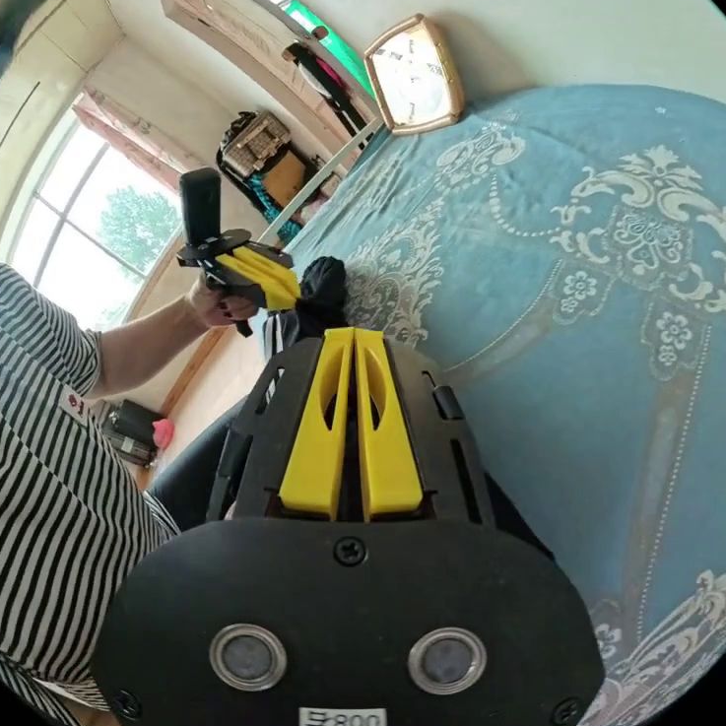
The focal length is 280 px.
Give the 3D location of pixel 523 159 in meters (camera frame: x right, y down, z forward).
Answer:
(0.262, -0.315, 0.323)

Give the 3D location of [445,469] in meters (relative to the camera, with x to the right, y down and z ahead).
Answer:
(0.022, 0.028, 0.069)

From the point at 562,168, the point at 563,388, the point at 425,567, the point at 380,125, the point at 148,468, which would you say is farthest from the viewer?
the point at 148,468

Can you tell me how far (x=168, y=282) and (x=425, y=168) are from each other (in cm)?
277.1

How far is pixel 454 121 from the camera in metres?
0.515

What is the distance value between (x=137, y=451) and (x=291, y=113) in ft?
11.768

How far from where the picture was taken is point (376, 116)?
72.6cm

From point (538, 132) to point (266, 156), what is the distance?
5.860 ft

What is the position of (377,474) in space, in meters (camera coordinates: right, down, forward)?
(0.004, 0.028, 0.068)

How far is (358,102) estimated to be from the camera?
28.81 inches

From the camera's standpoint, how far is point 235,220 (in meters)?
2.210

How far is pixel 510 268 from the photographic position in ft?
0.903

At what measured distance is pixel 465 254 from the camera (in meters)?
0.330

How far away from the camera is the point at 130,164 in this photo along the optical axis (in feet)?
5.109

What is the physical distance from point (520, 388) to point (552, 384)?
28 millimetres

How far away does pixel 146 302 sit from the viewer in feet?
7.497

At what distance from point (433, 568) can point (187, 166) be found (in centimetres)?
285.3

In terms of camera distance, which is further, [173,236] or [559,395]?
[173,236]

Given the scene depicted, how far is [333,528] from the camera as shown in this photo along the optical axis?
0.051 metres

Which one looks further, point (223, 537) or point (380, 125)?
point (380, 125)

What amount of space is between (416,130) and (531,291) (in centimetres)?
71.1

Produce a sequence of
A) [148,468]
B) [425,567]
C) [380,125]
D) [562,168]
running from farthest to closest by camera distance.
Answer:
[148,468]
[380,125]
[562,168]
[425,567]

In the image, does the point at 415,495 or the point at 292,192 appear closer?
the point at 415,495
